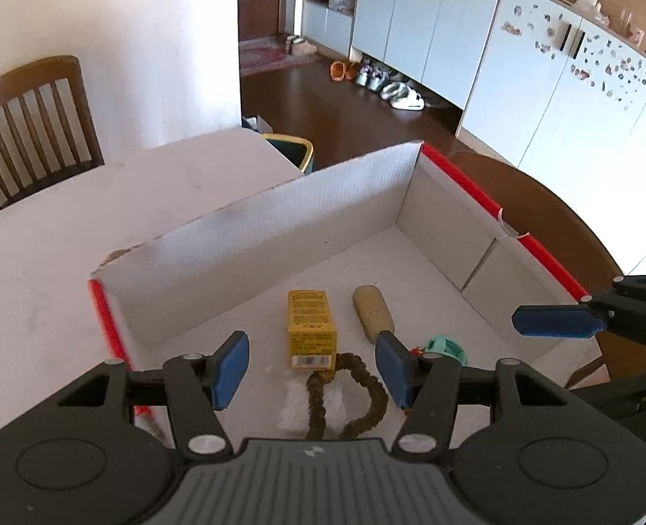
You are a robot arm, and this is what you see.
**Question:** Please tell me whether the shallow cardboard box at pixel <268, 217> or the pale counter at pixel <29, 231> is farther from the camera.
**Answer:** The pale counter.

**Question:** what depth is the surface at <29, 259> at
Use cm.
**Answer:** 30.0 cm.

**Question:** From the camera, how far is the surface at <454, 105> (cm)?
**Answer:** 196.3 cm.

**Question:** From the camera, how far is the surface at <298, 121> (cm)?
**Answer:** 185.1 cm.

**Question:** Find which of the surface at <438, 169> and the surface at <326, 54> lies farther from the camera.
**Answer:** The surface at <326, 54>.

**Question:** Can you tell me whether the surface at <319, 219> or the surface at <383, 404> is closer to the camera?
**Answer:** The surface at <383, 404>.

